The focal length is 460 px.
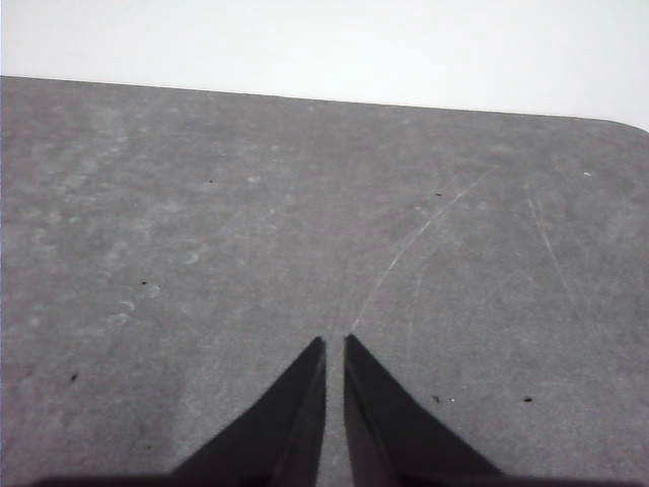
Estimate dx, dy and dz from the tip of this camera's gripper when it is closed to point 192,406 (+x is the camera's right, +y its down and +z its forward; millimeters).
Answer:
(-73, 55, 113)

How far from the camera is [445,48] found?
0.64m

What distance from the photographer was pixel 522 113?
70.3 cm

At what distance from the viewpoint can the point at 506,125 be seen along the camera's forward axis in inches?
25.92

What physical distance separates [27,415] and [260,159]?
329mm

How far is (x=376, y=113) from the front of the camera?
658 mm

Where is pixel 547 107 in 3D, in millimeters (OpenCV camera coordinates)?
(322, -203, 690)

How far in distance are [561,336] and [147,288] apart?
277 mm

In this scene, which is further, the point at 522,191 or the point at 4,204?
the point at 522,191

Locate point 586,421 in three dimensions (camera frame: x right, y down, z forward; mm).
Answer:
(138, 97, 249)

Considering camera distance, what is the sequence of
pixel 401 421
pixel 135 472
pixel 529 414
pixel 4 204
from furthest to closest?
pixel 4 204 > pixel 529 414 > pixel 135 472 > pixel 401 421

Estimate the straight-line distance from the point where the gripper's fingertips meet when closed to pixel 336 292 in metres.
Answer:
0.20

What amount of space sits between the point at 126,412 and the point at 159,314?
7.2cm

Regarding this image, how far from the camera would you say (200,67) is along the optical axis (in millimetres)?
653

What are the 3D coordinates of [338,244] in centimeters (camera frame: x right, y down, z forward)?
(0.5, 0.2, 37.2)

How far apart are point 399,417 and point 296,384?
0.077 feet

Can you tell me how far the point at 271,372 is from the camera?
0.849ft

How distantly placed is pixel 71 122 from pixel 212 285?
350mm

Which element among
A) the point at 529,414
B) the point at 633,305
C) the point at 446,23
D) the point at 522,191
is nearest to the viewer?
the point at 529,414

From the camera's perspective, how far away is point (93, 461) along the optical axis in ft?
0.68

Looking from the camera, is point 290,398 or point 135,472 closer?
point 290,398

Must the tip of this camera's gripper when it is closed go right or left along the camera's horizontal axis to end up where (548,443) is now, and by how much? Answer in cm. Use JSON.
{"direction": "right", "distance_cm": 11.0}

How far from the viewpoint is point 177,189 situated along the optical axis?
16.72 inches

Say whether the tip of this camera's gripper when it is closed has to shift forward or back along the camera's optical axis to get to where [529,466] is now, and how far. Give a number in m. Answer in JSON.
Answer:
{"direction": "forward", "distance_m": 0.101}

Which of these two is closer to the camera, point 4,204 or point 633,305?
point 633,305

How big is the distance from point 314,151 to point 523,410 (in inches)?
14.12

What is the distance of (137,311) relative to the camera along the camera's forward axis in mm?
290
